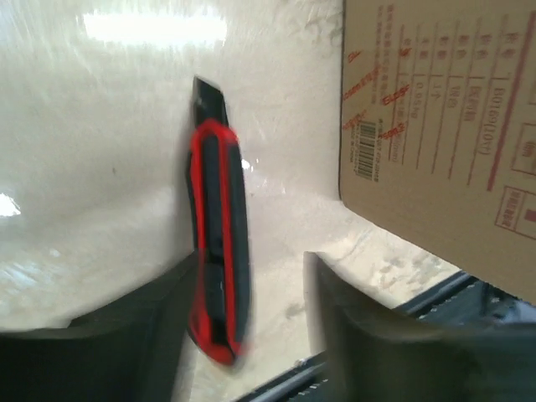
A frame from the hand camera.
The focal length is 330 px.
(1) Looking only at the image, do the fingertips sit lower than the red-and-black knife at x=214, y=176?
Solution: Yes.
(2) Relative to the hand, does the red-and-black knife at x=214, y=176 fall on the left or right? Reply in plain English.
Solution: The side of the gripper that the red-and-black knife at x=214, y=176 is on is the left.
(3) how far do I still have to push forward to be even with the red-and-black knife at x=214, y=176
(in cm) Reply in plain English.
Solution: The approach depth from the fingertips to the red-and-black knife at x=214, y=176 is about 4.9cm.
